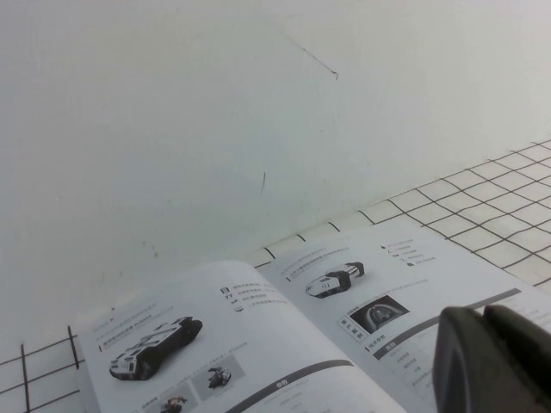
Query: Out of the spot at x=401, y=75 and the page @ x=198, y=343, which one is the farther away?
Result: the spot at x=401, y=75
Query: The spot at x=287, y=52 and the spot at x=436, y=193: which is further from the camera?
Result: the spot at x=436, y=193
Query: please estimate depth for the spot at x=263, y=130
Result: roughly 0.606 m
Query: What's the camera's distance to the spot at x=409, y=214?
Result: roughly 0.695 m
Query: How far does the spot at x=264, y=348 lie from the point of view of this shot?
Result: roughly 0.438 m
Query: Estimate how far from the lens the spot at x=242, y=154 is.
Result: roughly 0.606 m
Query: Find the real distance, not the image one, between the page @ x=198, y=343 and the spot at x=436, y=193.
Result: roughly 0.429 m
